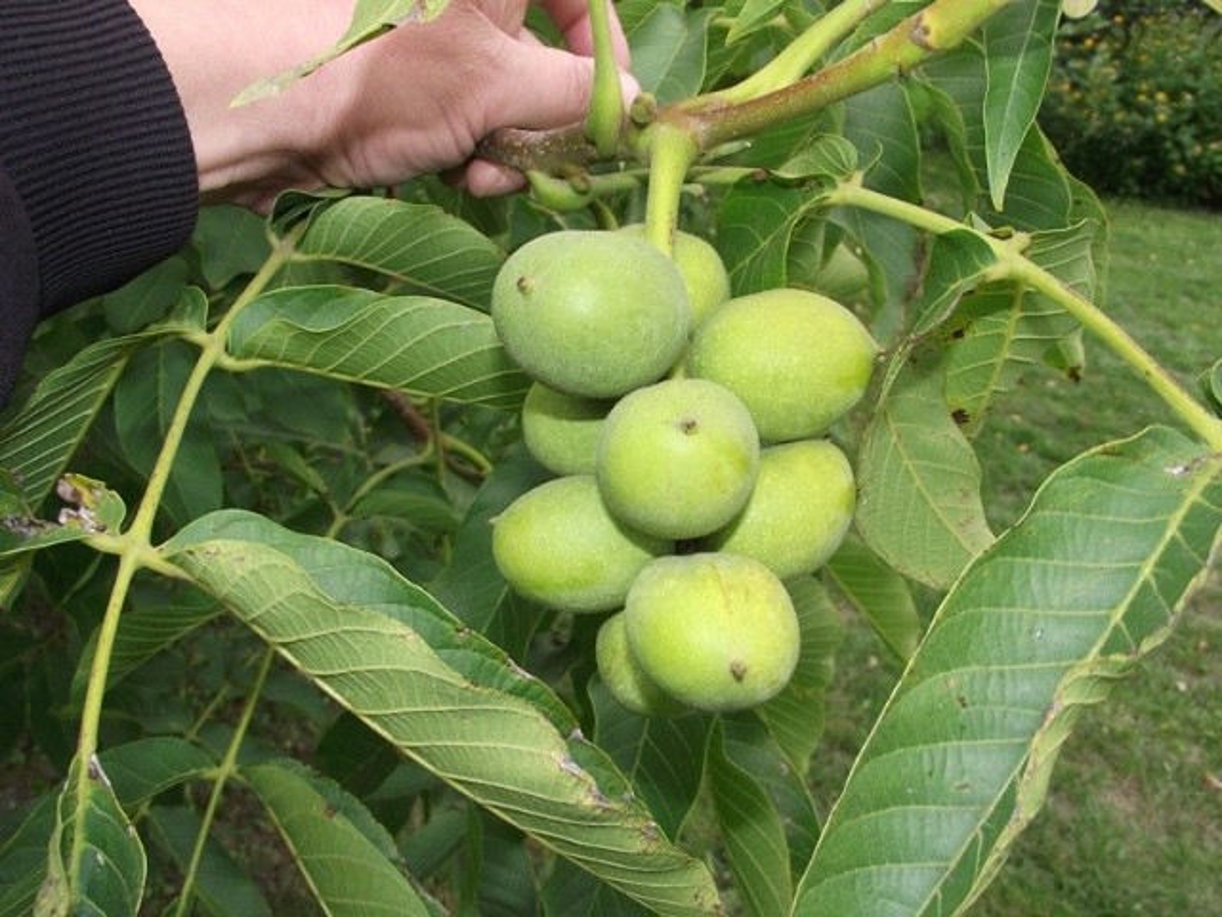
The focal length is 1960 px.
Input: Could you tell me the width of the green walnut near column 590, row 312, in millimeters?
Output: 40 millimeters.
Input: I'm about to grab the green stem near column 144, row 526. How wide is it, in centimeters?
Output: 0.5 centimeters.
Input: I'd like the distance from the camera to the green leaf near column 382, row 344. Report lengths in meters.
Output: 0.548 meters.
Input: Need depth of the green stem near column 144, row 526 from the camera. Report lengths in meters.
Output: 0.526 meters.
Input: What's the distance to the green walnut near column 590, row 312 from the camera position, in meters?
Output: 0.472 meters.
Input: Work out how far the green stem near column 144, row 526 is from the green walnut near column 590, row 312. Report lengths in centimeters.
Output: 14.2 centimeters.
